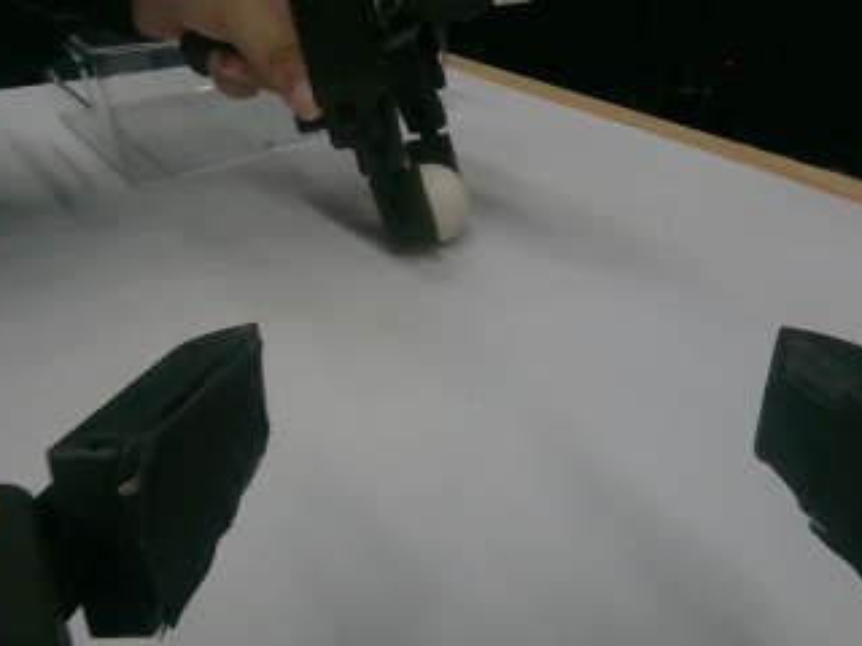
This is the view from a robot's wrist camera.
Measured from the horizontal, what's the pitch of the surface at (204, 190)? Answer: 0 deg.
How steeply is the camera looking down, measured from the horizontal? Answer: 38 deg.
